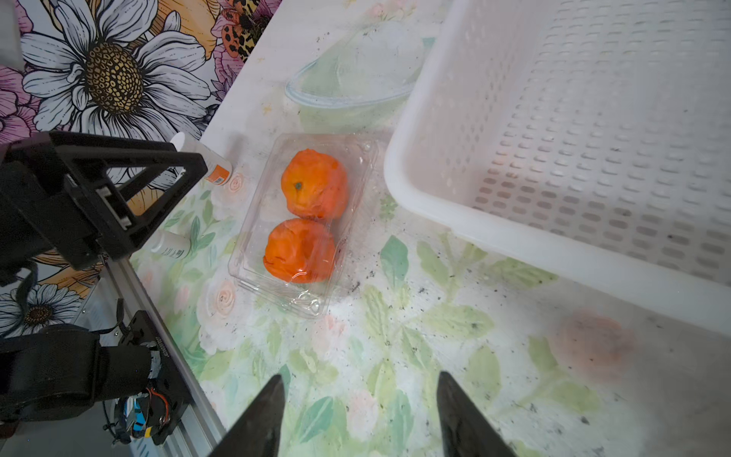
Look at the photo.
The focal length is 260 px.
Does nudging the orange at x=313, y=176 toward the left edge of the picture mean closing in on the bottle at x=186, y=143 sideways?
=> yes
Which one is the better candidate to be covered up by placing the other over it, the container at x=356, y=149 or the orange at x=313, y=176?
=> the orange
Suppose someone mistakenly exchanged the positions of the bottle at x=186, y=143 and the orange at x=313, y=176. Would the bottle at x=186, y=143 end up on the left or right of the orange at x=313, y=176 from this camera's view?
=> right
